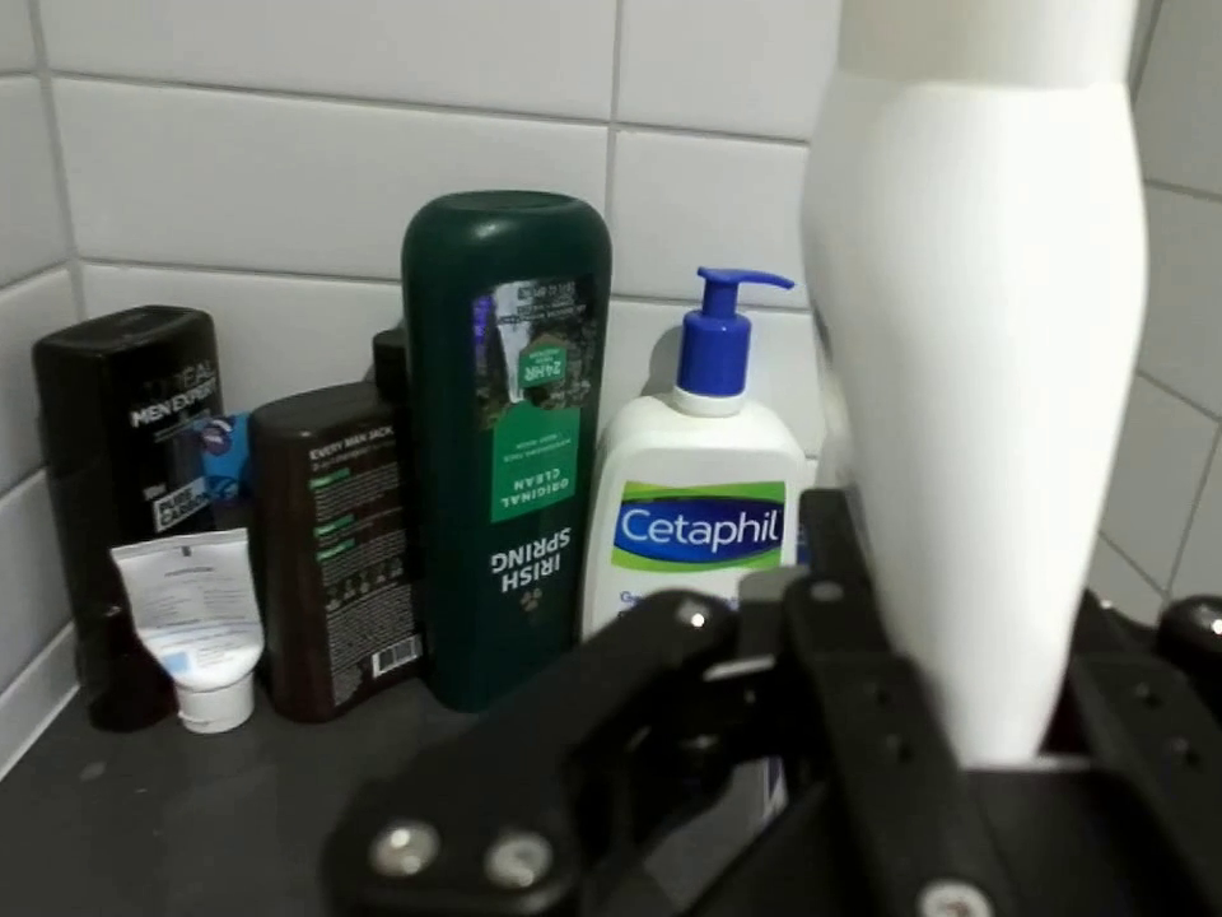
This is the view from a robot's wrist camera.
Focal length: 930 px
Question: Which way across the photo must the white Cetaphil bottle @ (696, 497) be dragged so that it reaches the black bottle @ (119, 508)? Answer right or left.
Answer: left

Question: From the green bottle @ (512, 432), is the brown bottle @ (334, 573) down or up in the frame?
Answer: down

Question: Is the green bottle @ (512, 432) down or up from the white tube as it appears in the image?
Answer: up

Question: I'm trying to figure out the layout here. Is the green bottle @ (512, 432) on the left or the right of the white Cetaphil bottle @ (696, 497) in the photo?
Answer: left

